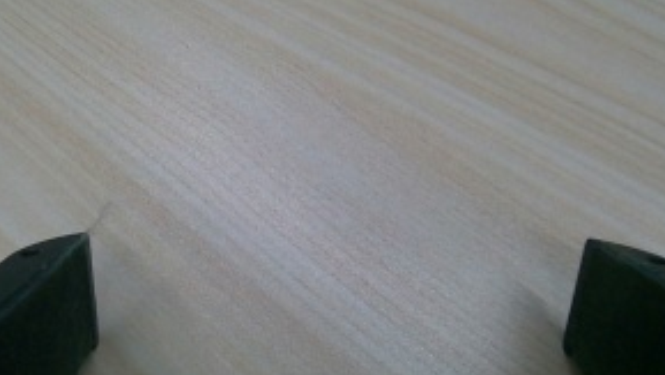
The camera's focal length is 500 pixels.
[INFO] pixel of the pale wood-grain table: (311, 113)
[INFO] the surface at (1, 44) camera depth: 12.9 cm
